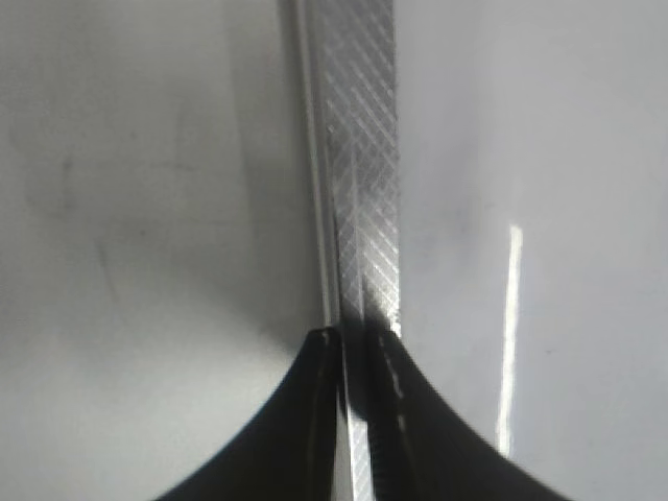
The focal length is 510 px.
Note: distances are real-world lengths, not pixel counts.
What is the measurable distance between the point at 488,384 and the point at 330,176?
0.073 metres

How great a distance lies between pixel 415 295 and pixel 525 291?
0.030m

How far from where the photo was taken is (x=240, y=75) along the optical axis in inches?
3.88

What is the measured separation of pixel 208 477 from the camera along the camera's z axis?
0.065 metres

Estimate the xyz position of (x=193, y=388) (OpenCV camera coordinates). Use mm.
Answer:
(-32, 36, 118)

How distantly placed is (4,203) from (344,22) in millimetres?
70

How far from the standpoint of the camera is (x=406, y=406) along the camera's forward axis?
3.30 inches

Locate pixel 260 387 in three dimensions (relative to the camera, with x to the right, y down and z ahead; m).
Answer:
(-0.018, 0.037, 0.123)

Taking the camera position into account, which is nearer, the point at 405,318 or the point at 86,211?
the point at 86,211

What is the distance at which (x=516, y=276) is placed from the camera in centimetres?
12.7

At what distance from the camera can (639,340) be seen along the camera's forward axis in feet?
0.484

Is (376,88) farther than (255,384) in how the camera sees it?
No

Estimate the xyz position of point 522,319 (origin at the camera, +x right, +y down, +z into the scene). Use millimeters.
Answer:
(48, 22, 131)

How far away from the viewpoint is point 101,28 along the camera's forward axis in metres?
0.091

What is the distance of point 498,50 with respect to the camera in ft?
0.354

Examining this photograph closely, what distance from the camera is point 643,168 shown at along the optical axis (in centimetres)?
13.1

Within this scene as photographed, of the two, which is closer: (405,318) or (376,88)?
(376,88)

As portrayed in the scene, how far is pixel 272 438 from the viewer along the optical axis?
0.075 metres

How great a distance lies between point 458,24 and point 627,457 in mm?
145

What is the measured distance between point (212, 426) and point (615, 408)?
117 mm

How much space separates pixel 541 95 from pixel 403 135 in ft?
0.110
